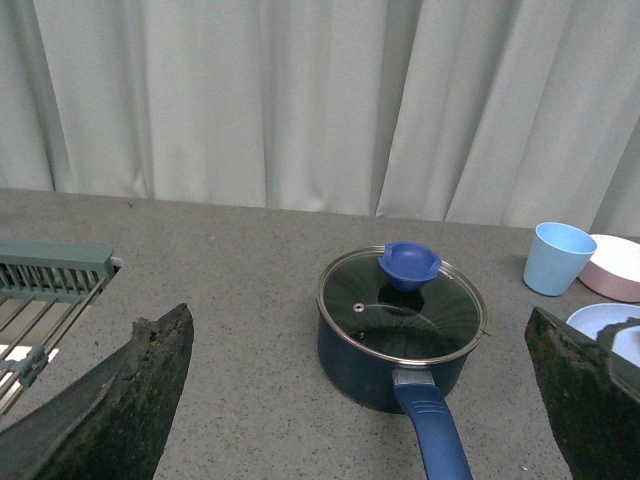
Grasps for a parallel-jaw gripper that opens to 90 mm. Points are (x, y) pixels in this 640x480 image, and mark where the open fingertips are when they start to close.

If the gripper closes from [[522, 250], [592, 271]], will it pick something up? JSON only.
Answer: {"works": true}

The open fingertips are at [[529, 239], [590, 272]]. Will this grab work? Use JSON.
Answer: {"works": true}

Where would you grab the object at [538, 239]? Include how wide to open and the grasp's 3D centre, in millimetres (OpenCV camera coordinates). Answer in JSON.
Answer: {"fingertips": [[524, 242], [593, 268]], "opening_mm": 90, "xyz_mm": [332, 12, 552]}

